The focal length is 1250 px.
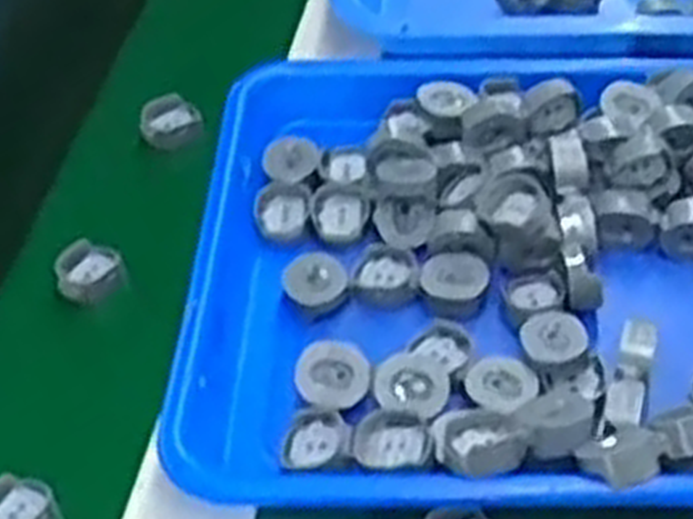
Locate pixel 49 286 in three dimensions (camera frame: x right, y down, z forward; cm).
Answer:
(-13.1, 1.3, 56.7)

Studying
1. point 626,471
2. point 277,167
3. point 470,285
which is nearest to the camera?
point 626,471

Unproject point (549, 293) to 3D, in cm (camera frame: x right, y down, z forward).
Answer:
(8.3, 1.4, 50.7)

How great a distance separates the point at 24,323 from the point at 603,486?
267 millimetres

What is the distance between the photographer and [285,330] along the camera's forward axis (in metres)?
0.52

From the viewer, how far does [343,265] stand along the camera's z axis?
0.53 m

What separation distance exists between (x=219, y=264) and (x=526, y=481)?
0.17 metres

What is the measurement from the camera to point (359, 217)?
0.55 m

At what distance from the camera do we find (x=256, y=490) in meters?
0.45

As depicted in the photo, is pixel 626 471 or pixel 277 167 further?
pixel 277 167

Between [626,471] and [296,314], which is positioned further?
[296,314]

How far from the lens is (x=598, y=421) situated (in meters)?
0.45

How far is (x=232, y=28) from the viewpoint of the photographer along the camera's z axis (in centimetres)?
69.8

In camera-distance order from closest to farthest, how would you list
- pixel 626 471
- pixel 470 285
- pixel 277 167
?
pixel 626 471, pixel 470 285, pixel 277 167

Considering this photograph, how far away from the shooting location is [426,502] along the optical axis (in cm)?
43.6

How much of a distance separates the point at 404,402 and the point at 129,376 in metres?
0.13

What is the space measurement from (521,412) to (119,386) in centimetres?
17.5

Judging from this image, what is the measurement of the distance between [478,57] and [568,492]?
0.25 meters

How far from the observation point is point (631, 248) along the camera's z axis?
522mm

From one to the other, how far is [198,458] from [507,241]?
0.505ft

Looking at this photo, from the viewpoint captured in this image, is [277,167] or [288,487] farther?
[277,167]

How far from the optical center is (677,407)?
1.511 feet

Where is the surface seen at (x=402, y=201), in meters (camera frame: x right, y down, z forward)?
(0.024, -0.024, 0.532)
